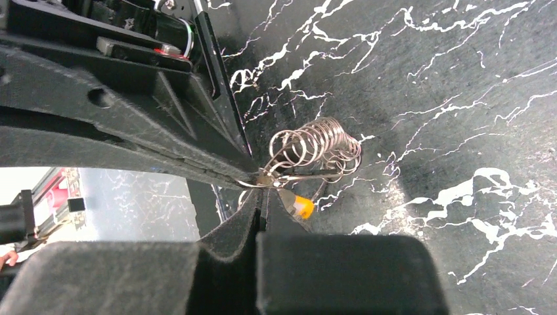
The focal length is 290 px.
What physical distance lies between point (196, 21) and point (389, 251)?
0.43 meters

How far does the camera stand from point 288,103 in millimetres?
305

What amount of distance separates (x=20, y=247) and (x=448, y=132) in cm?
106.2

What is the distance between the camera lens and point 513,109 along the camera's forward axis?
19.5 centimetres

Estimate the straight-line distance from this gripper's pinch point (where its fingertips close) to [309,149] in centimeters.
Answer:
4.2

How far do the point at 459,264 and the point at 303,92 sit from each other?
0.666 feet

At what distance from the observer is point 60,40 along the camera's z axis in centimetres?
13.1

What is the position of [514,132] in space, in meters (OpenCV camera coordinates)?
(0.163, -0.019, 0.194)

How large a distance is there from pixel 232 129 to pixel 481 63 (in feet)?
0.85

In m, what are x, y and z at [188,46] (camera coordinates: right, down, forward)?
(-0.121, -0.153, 0.379)

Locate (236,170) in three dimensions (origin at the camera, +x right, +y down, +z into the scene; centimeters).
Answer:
(-2.1, 0.5, 14.2)

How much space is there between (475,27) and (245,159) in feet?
0.65

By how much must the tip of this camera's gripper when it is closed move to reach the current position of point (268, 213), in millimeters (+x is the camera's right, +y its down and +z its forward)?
(4, 2, -46)

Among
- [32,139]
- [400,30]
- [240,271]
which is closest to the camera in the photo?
[240,271]

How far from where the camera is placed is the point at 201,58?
38.4cm

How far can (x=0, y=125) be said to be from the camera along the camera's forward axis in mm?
111

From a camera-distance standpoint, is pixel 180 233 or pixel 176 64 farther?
pixel 180 233

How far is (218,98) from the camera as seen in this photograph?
0.38 meters

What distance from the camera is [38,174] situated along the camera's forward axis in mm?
753

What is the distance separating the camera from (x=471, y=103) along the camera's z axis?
0.21 metres

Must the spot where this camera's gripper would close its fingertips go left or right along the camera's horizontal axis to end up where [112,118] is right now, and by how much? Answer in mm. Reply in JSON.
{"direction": "left", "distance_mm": 65}

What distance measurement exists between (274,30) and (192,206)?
255 millimetres

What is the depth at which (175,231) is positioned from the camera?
0.43 m

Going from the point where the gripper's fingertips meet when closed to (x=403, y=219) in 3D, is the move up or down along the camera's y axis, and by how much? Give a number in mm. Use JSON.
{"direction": "down", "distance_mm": 32}

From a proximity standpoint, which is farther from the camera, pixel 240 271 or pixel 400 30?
pixel 400 30

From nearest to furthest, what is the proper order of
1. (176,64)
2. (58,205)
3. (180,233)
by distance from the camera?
(176,64)
(180,233)
(58,205)

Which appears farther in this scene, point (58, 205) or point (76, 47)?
point (58, 205)
